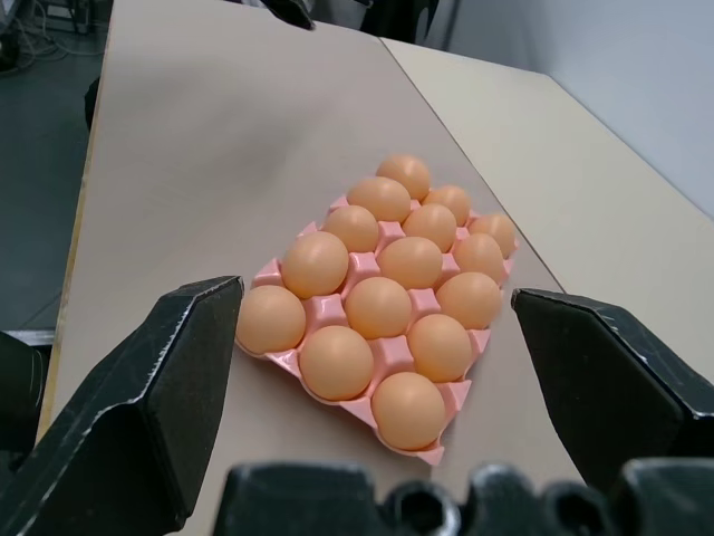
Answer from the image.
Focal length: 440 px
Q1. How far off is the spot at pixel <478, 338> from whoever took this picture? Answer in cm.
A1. 27.3

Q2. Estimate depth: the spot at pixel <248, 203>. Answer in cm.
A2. 34.3

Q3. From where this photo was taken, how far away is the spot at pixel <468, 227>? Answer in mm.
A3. 367

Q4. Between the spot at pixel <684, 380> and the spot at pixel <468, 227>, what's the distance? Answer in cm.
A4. 31.4

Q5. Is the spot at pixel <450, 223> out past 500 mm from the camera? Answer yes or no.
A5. No

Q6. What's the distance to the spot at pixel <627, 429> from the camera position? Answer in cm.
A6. 6.6

